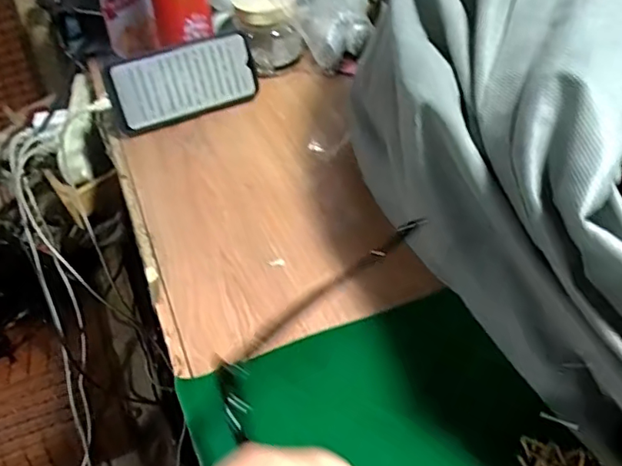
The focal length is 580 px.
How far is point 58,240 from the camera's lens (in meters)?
1.000

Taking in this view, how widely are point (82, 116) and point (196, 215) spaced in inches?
9.83

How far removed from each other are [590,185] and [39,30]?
109.9 centimetres

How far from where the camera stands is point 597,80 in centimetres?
29.1

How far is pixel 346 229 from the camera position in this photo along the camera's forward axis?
53.7cm

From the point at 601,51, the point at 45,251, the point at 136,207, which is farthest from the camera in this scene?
the point at 45,251

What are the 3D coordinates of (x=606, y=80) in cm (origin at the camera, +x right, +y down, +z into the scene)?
(14.5, -7.5, 29.0)

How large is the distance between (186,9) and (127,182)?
206mm

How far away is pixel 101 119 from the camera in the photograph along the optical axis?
670 mm

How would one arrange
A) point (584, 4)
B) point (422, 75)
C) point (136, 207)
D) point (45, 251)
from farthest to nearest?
point (45, 251) > point (136, 207) > point (422, 75) > point (584, 4)

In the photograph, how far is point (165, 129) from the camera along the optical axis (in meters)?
0.639

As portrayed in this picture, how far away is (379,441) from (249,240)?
20.0 cm

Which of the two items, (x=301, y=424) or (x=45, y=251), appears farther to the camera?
(x=45, y=251)

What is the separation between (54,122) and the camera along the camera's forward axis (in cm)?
74.7

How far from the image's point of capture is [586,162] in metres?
0.275

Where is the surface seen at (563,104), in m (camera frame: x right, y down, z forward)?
(0.128, -0.065, 0.300)

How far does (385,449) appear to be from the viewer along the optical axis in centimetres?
41.9

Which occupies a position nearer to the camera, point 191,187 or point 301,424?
point 301,424

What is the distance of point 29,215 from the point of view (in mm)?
780

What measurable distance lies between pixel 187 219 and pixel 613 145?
0.366 meters

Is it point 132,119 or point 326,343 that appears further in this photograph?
point 132,119

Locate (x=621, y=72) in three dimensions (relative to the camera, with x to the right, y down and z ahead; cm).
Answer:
(15.5, -8.0, 29.4)

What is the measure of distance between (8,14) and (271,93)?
673 mm
